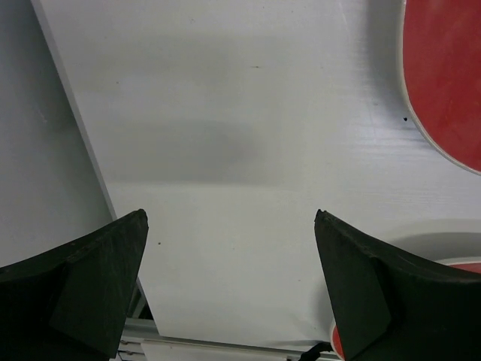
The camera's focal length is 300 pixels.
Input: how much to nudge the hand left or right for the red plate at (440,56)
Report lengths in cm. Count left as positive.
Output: -10.5
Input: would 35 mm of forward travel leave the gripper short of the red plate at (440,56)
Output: Yes
